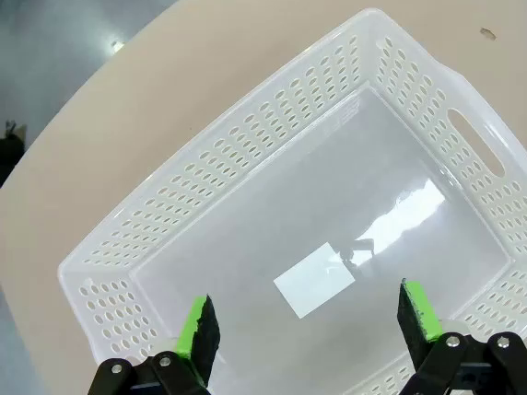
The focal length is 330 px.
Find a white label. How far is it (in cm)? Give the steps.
Position in the image: (313, 280)
Edge pixels: (286, 300), (341, 261)
Span in pixels = sqrt((341 - 286)^2 + (300 - 261)^2) = 67 px
Real span ≈ 5.2 cm
Depth = focal length * real span / span in pixels = 330 * 5.2 / 67 = 25.6 cm
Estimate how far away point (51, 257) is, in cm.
26.5
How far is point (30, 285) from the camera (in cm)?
26.2
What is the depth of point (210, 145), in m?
0.20
